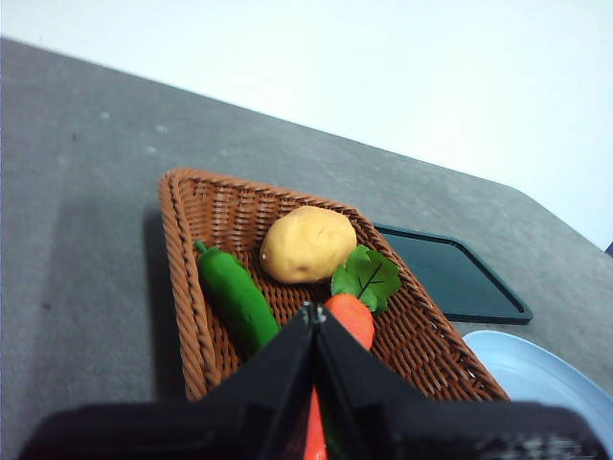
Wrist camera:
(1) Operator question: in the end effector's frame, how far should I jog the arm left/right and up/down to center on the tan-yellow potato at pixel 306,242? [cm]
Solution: Left 0.5 centimeters, down 5.3 centimeters
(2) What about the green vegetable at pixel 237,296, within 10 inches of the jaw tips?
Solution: Yes
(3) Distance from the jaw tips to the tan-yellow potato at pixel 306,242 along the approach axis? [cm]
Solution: 19.1 centimeters
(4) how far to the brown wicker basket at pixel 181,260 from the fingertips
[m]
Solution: 0.137 meters
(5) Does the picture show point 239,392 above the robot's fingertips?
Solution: No
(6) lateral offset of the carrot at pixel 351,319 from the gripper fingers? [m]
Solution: Right 0.026 meters
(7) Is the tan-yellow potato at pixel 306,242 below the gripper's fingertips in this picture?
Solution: No
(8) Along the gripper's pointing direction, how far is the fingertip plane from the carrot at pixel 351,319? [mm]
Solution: 138 millimeters
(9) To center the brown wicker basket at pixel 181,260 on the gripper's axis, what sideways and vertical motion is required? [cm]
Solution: Left 7.5 centimeters, down 3.0 centimeters
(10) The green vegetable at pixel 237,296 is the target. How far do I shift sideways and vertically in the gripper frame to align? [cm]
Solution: Left 5.0 centimeters, down 6.7 centimeters
